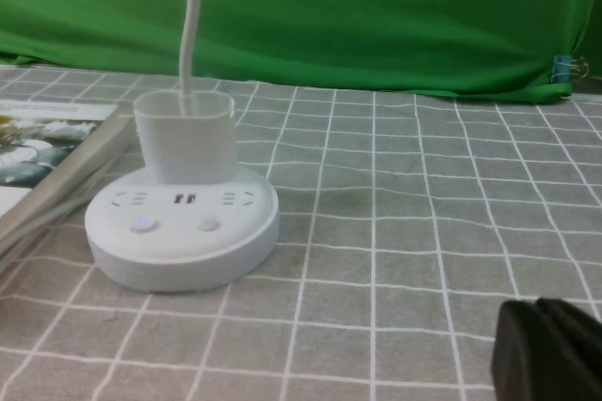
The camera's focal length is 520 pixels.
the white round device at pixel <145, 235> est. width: 12.5 centimeters
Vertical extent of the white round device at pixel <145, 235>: 3.1 centimeters
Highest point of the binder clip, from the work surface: 5.3 centimeters
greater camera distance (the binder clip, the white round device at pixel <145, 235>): The binder clip
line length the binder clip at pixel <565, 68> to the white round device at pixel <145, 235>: 49.9 centimeters
